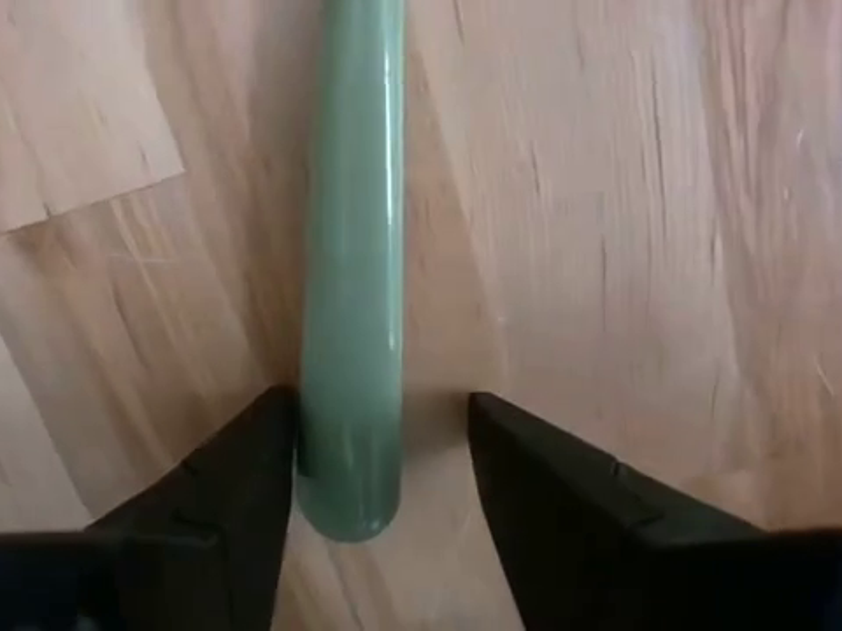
What's the camera depth reading for the thin teal-tinted utensil @ (355, 239)? 0.087 meters
Sideways move to line up with the thin teal-tinted utensil @ (355, 239), please. 0.008 meters to the left
